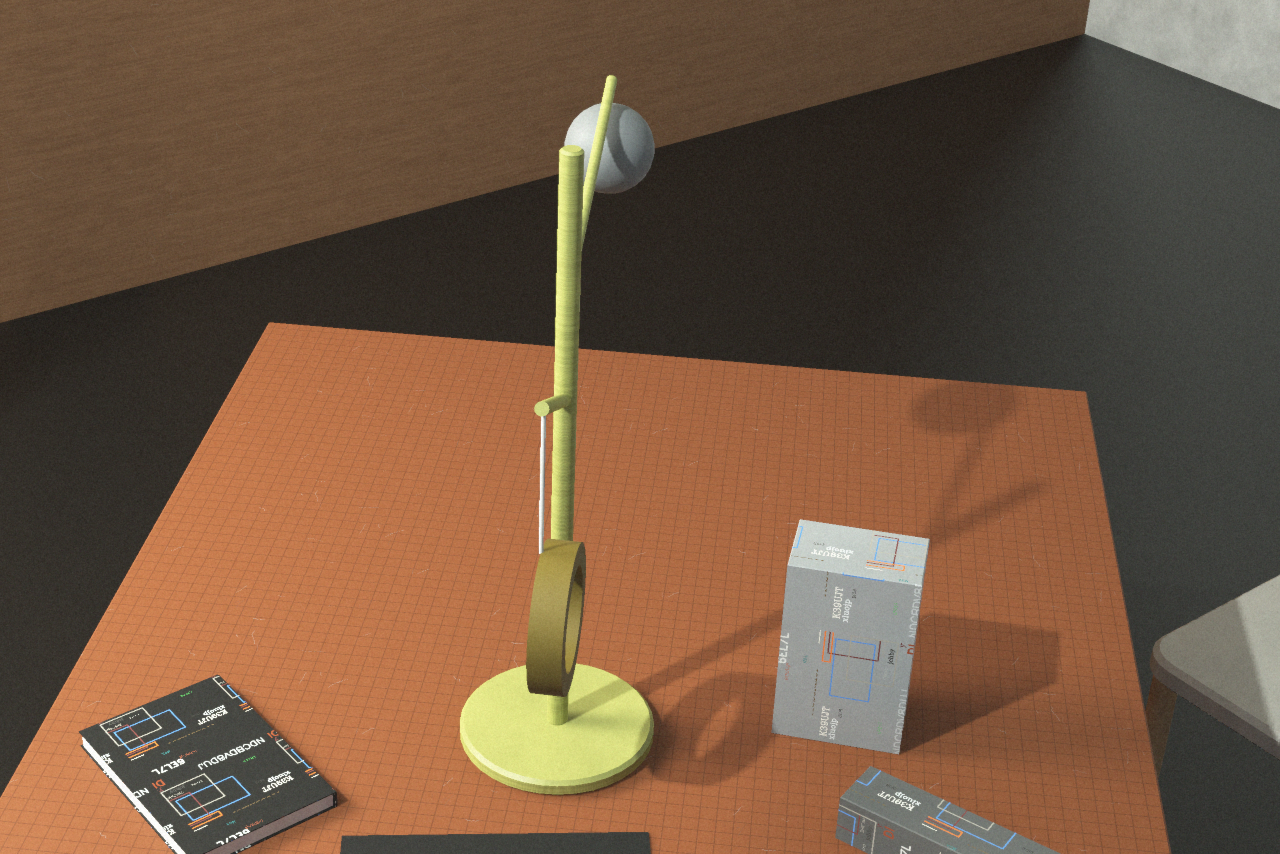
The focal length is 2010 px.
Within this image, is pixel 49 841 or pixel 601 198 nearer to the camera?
pixel 49 841

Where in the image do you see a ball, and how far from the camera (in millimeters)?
(618,148), 1456 millimeters

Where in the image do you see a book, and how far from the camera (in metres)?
(207, 770), 1.483 metres

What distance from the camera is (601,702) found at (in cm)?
157.2

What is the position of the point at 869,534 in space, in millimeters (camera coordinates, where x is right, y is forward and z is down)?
(174, 1528, 82)

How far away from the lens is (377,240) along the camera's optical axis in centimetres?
388.6

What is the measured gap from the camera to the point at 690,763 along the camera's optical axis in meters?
1.535

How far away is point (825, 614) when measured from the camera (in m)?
1.503

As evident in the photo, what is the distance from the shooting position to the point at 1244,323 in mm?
3734

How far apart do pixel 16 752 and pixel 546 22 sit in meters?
1.990

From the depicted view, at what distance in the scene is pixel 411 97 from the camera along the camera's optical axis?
3879 mm

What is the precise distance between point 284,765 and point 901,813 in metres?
0.455

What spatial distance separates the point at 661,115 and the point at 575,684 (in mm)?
2855

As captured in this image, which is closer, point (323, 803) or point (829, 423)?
point (323, 803)

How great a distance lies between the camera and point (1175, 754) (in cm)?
264.7

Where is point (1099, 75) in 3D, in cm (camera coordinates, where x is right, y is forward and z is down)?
(110.6, 483.8, -84.6)

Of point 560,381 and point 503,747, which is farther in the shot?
point 503,747

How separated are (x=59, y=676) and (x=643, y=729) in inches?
54.69

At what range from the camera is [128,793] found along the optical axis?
1472mm
